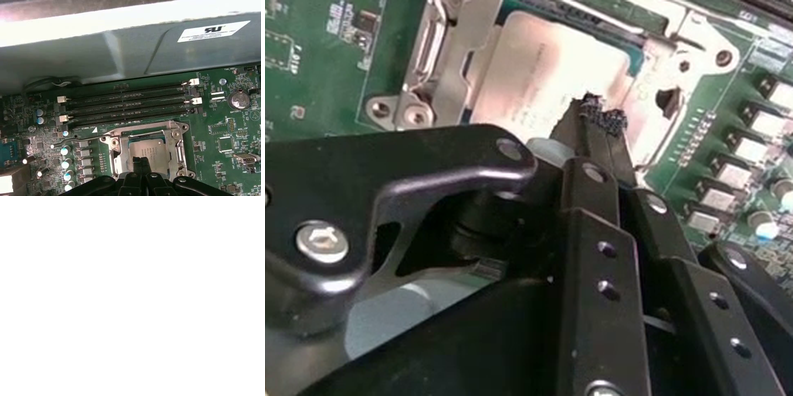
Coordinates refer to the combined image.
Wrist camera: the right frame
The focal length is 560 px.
Compute the depth of the cpu cover at pixel [449, 31] in camera coordinates. I need it in inches. Reply in plain English.
The depth of the cpu cover at pixel [449, 31] is 6.3 in.
If you measured from the camera, would the spot at [401, 192] or the spot at [390, 325] be closer? Reply in plain English.
When the spot at [401, 192] and the spot at [390, 325] are compared by distance to the camera, the closer is the spot at [401, 192].
the camera and the spot at [714, 279] more than 7.5 in apart? True or false?
False
